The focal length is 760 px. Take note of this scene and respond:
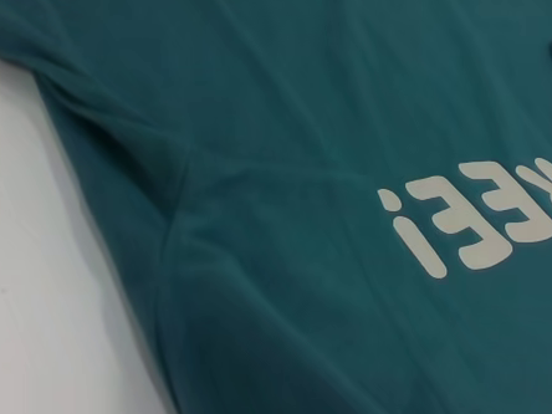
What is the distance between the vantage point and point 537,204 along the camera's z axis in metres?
0.375

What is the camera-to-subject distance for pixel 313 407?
238 mm

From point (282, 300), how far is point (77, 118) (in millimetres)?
109

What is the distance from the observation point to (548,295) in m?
0.329

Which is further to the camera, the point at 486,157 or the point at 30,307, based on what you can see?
the point at 486,157

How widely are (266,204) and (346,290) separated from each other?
4.7 cm

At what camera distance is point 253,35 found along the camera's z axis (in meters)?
0.389

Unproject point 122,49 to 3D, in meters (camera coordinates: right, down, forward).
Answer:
(-0.068, -0.071, 0.343)

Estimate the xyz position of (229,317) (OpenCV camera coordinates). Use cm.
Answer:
(-1.5, 3.7, 25.1)

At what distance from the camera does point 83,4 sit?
35.6cm

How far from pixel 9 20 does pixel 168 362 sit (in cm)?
17.1

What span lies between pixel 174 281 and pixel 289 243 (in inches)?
2.09

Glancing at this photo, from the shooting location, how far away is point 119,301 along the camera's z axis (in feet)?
0.838

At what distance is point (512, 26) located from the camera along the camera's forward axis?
51.0cm

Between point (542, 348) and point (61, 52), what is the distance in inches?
9.05

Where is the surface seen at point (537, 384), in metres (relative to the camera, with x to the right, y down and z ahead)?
(0.100, 0.068, 0.289)

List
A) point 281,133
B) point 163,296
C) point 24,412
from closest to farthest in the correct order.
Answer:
1. point 24,412
2. point 163,296
3. point 281,133

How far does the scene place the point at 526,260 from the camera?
0.340 meters

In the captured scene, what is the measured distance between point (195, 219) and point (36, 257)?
5.7 centimetres

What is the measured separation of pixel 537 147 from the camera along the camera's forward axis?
413 mm

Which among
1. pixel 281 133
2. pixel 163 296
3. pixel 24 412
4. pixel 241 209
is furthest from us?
pixel 281 133

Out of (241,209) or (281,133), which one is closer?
(241,209)

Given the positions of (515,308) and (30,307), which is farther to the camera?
(515,308)
